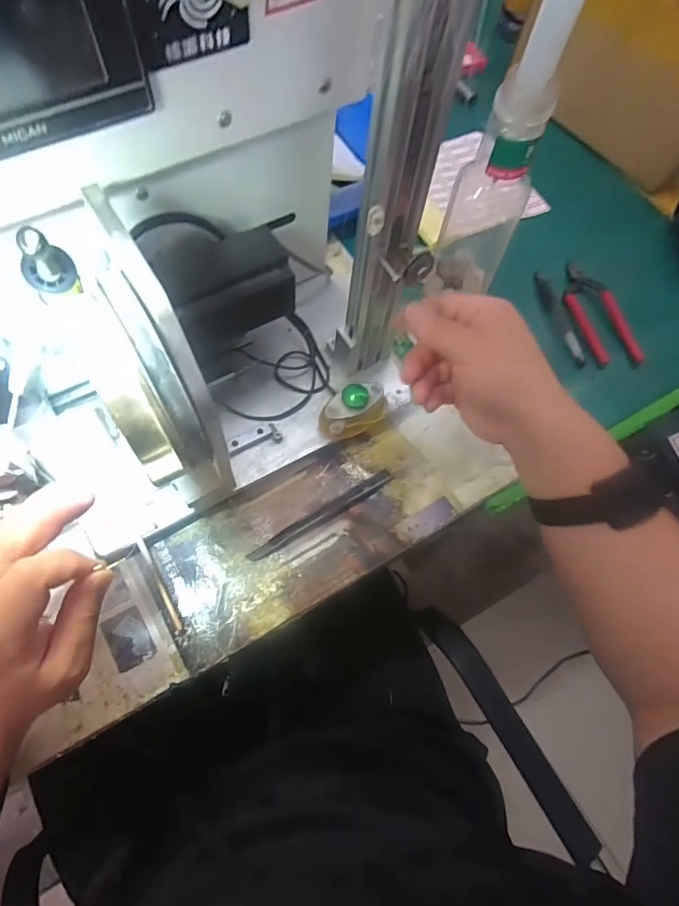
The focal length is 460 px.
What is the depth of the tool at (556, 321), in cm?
49.4
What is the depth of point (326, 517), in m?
0.406
